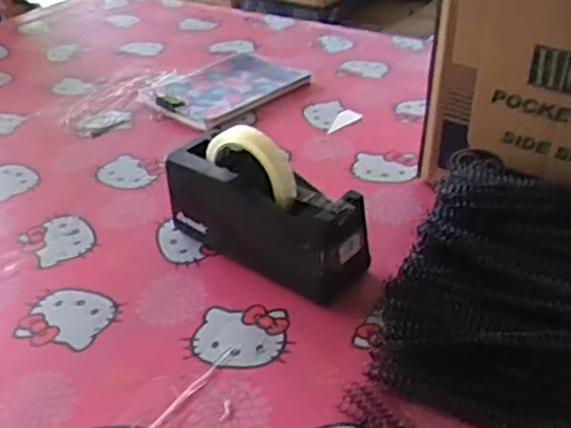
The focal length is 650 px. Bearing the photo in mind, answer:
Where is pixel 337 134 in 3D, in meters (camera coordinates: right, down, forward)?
(0.068, -0.104, 0.850)

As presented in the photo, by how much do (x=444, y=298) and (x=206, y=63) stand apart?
2.235 feet

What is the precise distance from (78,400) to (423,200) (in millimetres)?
409

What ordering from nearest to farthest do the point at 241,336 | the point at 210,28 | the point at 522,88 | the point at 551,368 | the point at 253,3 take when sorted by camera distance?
the point at 551,368 < the point at 241,336 < the point at 522,88 < the point at 210,28 < the point at 253,3

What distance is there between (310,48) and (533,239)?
24.95 inches

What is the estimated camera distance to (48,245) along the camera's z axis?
671mm

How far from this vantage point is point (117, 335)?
22.26 inches

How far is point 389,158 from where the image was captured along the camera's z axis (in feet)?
2.61

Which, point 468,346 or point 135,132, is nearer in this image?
point 468,346

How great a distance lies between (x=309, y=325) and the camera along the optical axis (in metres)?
0.57

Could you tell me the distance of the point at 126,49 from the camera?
1131 mm

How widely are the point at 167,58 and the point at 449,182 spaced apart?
0.64 m

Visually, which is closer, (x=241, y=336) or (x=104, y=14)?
(x=241, y=336)

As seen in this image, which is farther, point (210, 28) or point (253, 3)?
point (253, 3)

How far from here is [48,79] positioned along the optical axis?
1.03 meters

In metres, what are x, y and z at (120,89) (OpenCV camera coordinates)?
(-0.253, -0.191, 0.988)

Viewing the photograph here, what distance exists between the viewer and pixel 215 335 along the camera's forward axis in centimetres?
56.6

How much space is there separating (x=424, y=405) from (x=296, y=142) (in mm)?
429

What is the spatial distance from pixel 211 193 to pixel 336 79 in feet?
1.48

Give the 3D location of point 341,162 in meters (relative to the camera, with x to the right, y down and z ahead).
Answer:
(0.068, -0.063, 0.786)

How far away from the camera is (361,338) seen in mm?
561

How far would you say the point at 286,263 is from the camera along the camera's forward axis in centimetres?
59.0

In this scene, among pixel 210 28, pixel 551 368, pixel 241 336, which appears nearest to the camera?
pixel 551 368
